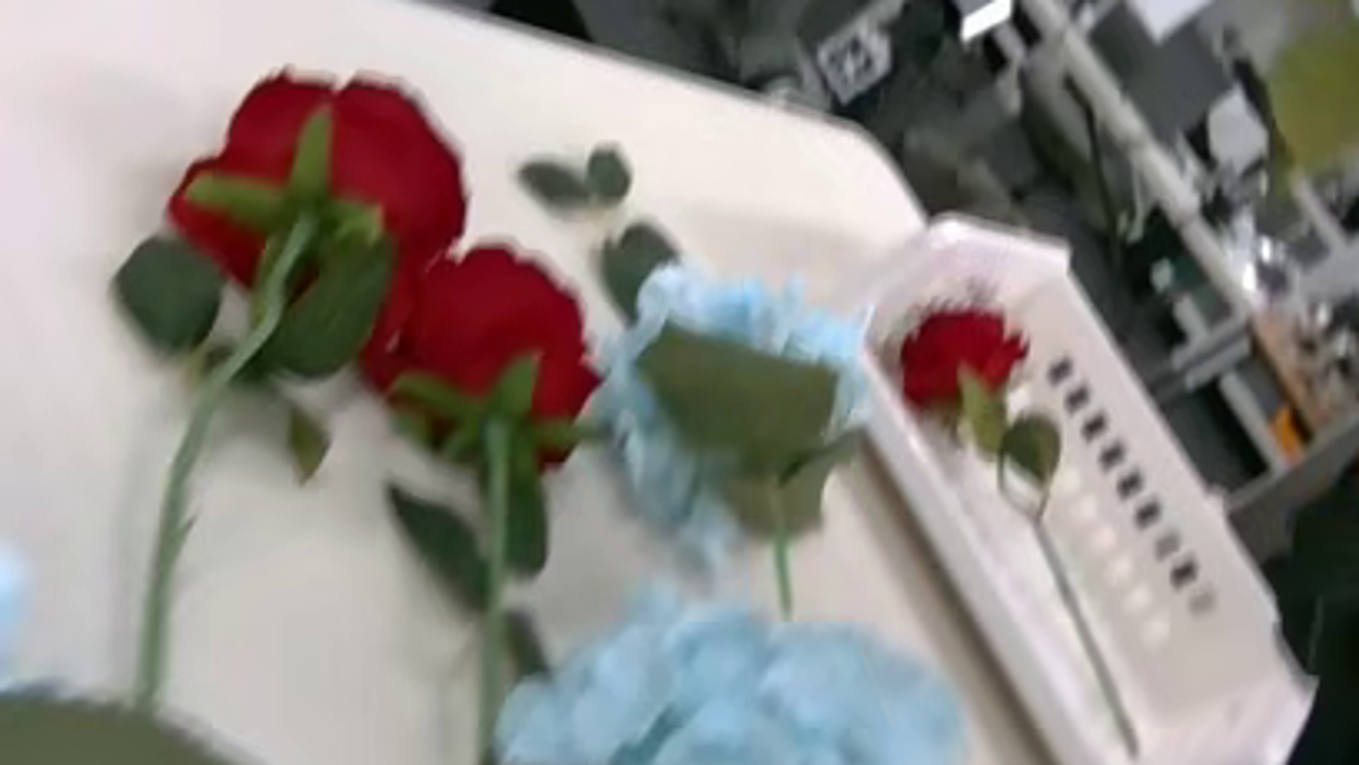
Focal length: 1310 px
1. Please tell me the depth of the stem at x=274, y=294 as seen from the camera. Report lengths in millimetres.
437 millimetres
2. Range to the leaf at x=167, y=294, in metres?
0.424 metres
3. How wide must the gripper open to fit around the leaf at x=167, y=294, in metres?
0.036 metres
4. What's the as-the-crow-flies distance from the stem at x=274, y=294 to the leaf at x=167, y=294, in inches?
1.3 inches
